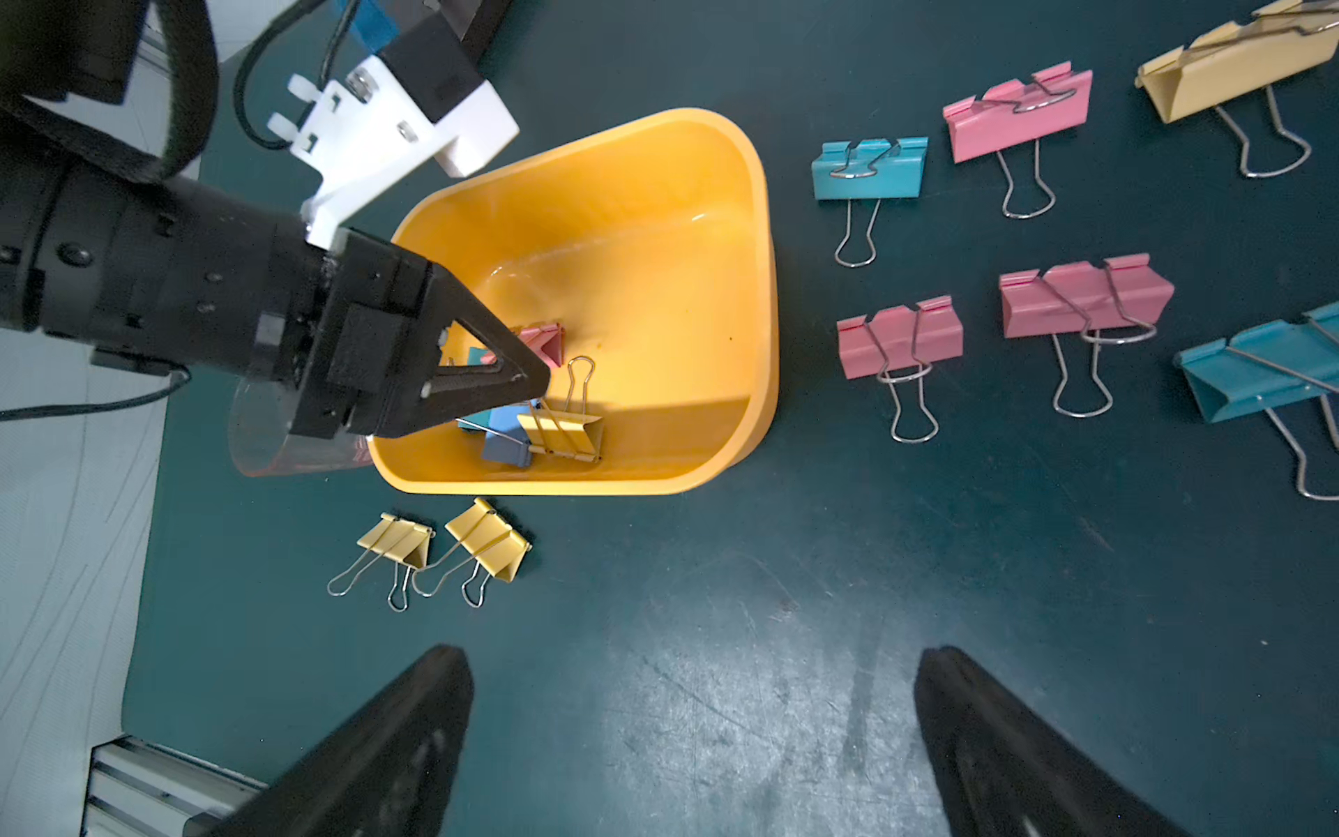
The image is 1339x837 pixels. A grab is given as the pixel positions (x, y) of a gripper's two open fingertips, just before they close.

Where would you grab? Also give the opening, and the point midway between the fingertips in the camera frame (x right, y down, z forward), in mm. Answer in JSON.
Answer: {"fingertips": [[934, 140], [1098, 87]], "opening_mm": 65, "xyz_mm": [153, -127, 218]}

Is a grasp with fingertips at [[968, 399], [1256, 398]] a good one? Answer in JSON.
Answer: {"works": false, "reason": "slips"}

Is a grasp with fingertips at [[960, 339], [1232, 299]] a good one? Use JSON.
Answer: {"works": true}

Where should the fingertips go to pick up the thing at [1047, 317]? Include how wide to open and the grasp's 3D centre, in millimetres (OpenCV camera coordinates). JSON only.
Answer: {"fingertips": [[985, 336], [1192, 273]], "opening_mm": 71, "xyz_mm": [162, -39, 190]}

